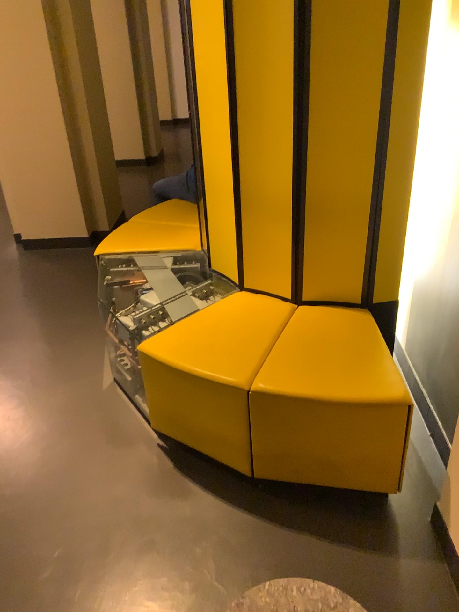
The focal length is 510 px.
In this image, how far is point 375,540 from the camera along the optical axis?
1.71 meters

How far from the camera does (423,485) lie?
189 centimetres

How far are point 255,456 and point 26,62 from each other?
314 centimetres

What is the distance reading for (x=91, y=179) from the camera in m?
4.03

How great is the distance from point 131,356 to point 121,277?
1.82 ft

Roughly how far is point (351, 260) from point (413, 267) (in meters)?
0.41

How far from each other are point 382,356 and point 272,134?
2.96 feet

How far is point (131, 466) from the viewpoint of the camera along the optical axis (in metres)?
2.05

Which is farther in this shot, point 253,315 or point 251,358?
point 253,315

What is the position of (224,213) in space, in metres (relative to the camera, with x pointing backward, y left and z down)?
(-2.24, 0.02, -0.38)

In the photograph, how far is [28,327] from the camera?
3074mm

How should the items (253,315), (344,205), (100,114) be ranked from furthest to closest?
(100,114) > (253,315) > (344,205)

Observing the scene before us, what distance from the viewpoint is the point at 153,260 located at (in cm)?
269

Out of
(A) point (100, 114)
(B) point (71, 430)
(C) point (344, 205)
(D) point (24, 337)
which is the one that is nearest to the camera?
(C) point (344, 205)

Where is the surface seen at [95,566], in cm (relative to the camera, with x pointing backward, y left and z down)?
(-167, 44, 88)

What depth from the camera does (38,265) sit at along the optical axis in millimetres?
3916

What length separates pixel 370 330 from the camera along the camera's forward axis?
1.93 metres

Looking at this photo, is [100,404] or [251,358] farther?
[100,404]

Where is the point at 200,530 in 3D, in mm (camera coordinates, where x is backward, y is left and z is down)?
(-1768, 96, 806)

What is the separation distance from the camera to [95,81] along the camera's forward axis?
3.79 m

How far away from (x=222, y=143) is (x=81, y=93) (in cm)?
209

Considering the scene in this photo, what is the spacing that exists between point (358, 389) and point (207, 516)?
72 centimetres

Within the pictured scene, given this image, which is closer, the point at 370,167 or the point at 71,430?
the point at 370,167
